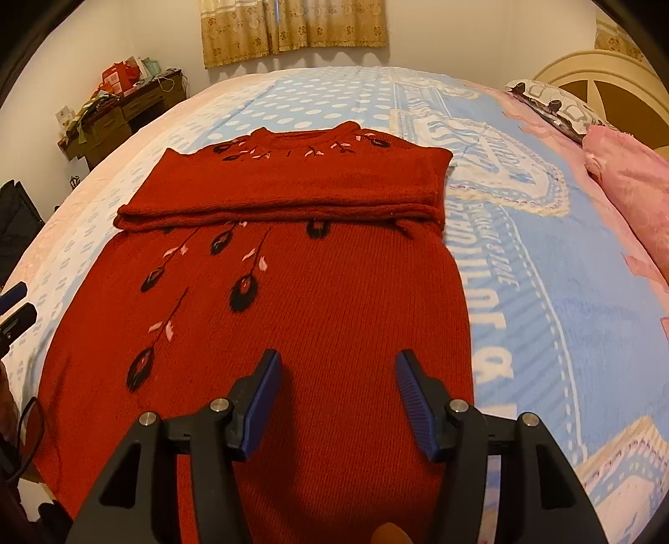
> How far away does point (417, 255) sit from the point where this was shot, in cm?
Roughly 17 centimetres.
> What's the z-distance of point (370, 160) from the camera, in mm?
Depth: 258 millimetres.
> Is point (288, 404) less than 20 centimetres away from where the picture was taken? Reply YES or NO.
YES
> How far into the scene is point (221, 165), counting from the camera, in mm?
It's roughly 288 millimetres from the lens.
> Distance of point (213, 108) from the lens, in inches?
Point (213, 108) sits about 21 inches away.
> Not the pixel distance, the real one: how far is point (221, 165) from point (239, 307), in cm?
About 24 centimetres apart.
